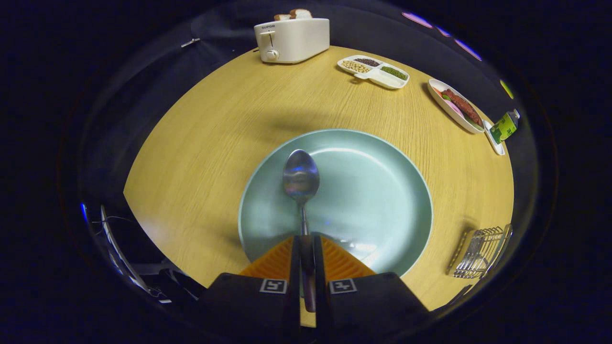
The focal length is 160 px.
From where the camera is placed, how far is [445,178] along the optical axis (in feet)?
0.560

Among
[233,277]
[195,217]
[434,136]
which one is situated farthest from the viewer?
[434,136]

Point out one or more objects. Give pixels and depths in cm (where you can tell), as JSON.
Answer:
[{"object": "small green bottle", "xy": [504, 126]}, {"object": "wire cutlery holder", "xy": [481, 246]}, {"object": "white toaster", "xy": [291, 40]}, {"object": "metal spoon", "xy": [300, 179], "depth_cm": 15.8}, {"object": "pale green plate", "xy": [382, 191], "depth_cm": 16.3}]

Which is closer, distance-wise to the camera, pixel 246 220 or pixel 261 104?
pixel 246 220

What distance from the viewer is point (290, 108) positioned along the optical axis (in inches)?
8.78

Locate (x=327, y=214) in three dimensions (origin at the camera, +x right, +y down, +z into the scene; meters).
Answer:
(0.017, 0.043, 0.157)

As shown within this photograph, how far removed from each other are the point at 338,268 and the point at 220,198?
160mm

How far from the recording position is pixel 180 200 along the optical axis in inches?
6.67

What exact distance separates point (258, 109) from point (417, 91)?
0.359 m

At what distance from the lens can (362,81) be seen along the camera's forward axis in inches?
10.02

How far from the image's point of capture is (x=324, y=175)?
0.563 feet

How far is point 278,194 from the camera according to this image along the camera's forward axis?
164 millimetres

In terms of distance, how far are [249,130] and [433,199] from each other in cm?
28.3

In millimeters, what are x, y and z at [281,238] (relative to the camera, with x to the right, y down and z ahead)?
(-30, 70, 148)

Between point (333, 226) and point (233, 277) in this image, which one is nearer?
point (233, 277)

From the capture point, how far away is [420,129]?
0.205m

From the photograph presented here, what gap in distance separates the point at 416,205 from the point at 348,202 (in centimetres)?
8.3

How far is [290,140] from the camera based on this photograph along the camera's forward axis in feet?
0.536
